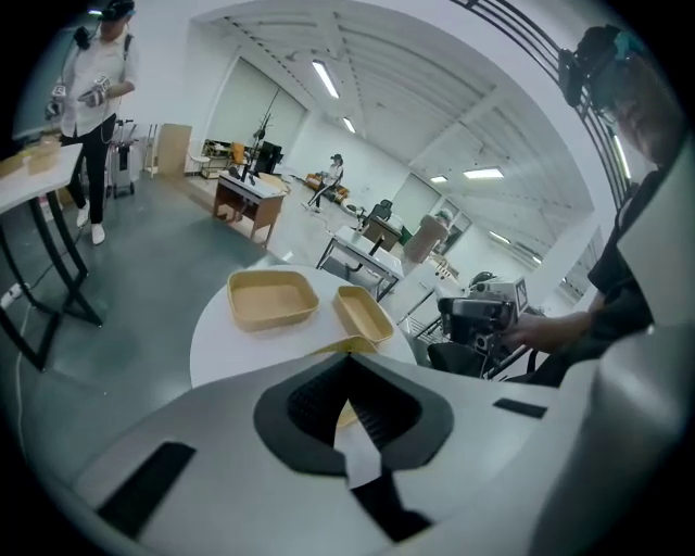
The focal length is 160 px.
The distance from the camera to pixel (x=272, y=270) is 330 mm.
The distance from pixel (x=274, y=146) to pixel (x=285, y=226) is 3432 mm.
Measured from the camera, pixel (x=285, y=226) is 2569 mm away.
